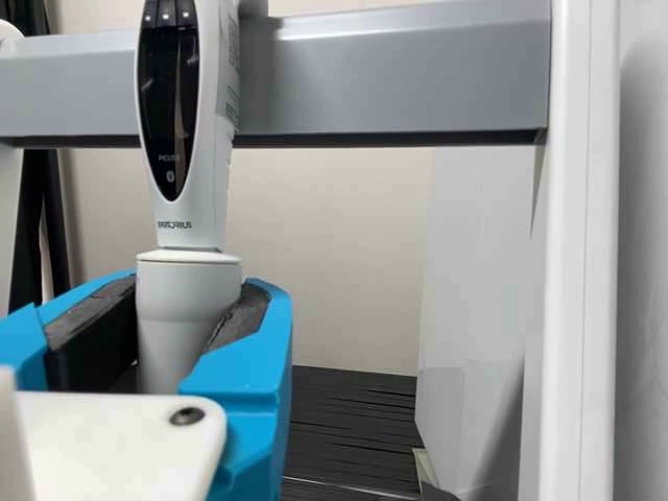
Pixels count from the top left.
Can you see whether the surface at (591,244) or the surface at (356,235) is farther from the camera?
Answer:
the surface at (356,235)
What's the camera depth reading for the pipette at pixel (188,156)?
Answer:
115 mm
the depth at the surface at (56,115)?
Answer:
210 mm
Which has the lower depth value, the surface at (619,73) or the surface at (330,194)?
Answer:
the surface at (619,73)
